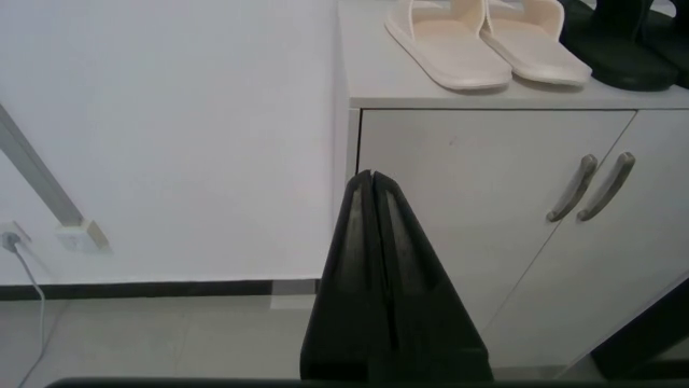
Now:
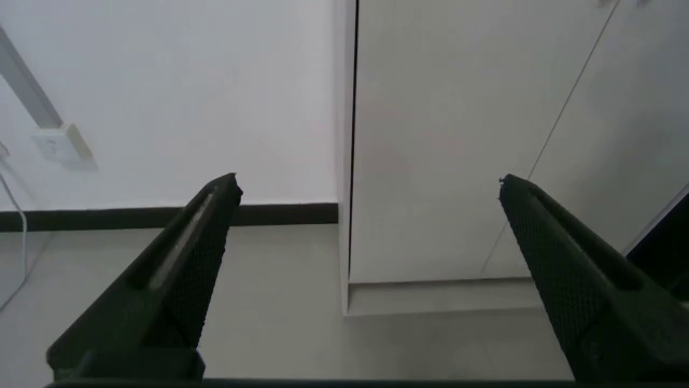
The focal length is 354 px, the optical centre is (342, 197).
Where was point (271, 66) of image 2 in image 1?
[276, 181]
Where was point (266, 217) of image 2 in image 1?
[266, 287]
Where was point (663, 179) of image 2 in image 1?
[607, 308]
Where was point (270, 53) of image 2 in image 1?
[275, 171]
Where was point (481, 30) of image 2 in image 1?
[455, 241]
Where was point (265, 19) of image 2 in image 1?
[271, 148]
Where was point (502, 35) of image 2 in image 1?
[471, 242]
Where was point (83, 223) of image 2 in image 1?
[96, 293]
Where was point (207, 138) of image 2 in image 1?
[215, 231]
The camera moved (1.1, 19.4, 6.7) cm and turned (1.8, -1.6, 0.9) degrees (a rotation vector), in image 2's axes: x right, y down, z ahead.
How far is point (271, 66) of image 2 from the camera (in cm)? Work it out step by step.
In image 1: (276, 181)
Lens distortion: small
Corrected for the turn = (276, 181) rotated by (-1.8, 1.6, -0.9) degrees = (286, 193)
Parallax in y = 193 - 66 = 127 px
Pixels from centre = 193 - 197 = -4 px
Depth = (focal length * move down - pixels from centre * move ahead) / parallax = (354 * 19.4 - (-4) * 6.7) / 127 = (6867.6 - (-26.8)) / 127 = 6894.4 / 127 = 54.3 cm
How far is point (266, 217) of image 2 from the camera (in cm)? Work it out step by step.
In image 1: (266, 287)
Lens distortion: small
Corrected for the turn = (266, 287) rotated by (-1.8, 1.6, -0.9) degrees = (277, 300)
Parallax in y = 300 - 217 = 83 px
Pixels from centre = 300 - 197 = 103 px
Depth = (focal length * move down - pixels from centre * move ahead) / parallax = (354 * 19.4 - 103 * 6.7) / 83 = (6867.6 - 690.1) / 83 = 6177.5 / 83 = 74.4 cm
